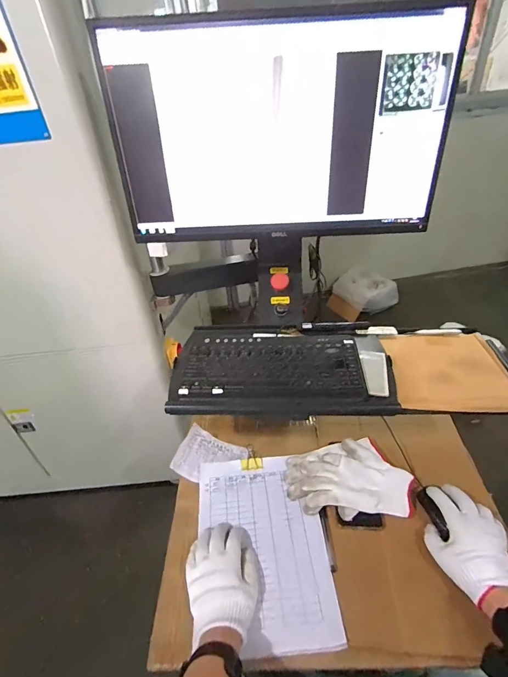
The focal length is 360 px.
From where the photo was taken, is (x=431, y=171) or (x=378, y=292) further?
(x=378, y=292)

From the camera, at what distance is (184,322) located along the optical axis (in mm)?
1538

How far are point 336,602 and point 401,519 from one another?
0.558 ft

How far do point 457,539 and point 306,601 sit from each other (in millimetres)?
247

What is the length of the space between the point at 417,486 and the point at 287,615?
1.014 feet

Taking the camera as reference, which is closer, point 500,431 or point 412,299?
point 500,431

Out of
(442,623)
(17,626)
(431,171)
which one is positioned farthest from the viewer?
(17,626)

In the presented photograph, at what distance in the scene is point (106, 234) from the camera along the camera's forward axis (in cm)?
75.0

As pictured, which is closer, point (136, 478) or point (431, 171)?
point (431, 171)

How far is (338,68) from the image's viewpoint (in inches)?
21.05

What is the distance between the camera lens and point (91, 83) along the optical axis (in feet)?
2.009

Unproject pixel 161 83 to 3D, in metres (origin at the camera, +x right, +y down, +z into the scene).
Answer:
(-0.143, -0.393, 0.548)

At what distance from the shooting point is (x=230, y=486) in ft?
2.206

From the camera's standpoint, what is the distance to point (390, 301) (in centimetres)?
203.3

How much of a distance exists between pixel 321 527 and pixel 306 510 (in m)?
0.035

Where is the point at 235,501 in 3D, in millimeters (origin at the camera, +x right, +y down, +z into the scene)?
(-34, 299, 653)

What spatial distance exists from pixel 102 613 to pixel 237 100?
1.518 metres

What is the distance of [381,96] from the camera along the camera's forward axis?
0.551 metres

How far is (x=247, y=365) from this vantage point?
24.56 inches

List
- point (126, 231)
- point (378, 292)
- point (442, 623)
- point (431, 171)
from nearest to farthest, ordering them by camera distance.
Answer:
point (442, 623), point (431, 171), point (126, 231), point (378, 292)

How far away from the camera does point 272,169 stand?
63.6cm

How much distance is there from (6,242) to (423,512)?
3.128 feet

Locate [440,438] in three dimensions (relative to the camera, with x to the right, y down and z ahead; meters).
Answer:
(0.364, 0.194, 0.695)
